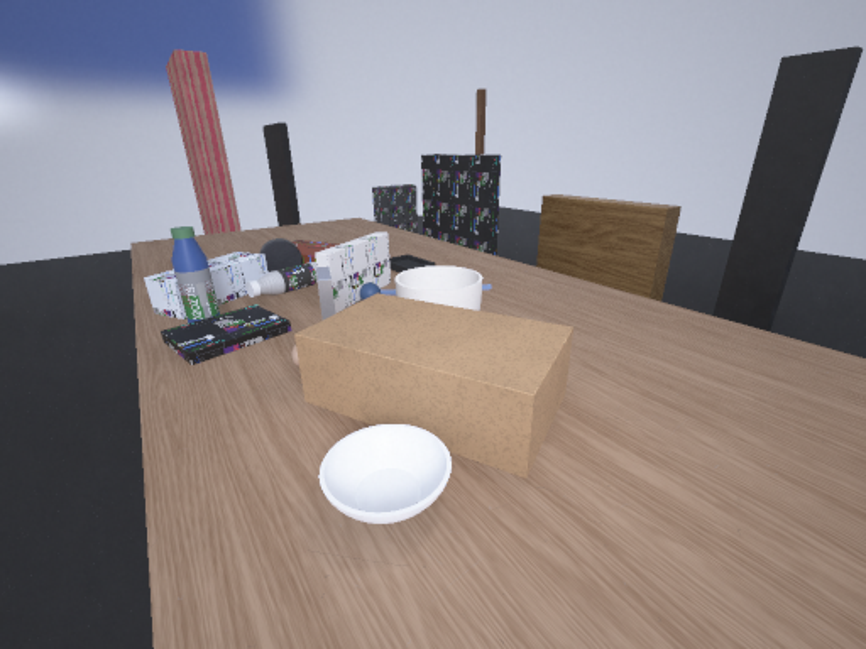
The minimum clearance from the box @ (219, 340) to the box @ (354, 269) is 0.08 metres.
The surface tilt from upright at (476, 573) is 90 deg.
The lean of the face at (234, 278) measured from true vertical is 0 deg.
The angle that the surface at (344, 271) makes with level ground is 90 deg.
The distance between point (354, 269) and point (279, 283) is 0.15 metres.
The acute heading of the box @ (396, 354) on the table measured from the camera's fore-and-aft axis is 61 deg.
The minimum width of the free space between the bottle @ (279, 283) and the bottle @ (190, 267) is 0.08 metres.
